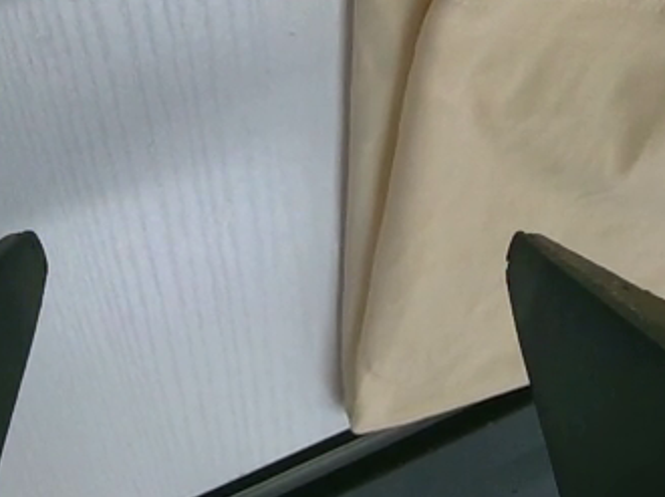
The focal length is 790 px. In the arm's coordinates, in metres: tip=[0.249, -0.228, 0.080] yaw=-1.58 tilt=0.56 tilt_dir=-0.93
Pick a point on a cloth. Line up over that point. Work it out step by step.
Cloth: at (635, 11)
Going straight down, the gripper lands at: (160, 105)
Error right in the image ≈ 0.132 m
Error up in the image ≈ 0.011 m
Image right, in the arm's axes = (cos(yaw), sin(yaw)) = (cos(-1.58), sin(-1.58)) = (-0.009, -1.000)
Image up, in the arm's axes = (-sin(yaw), cos(yaw)) = (1.000, -0.009)
Move = error right × image right + error up × image up = 0.132 × (-0.009, -1.000) + 0.011 × (1.000, -0.009) = (0.010, -0.132) m
New position = tip + move = (0.249, -0.228) + (0.010, -0.132) = (0.259, -0.360) m
Distance to move = √(0.010² + (-0.132)²) = 0.132 m
Already lined up (within 0.02 m)? 0.132 ≥ 0.02, so no
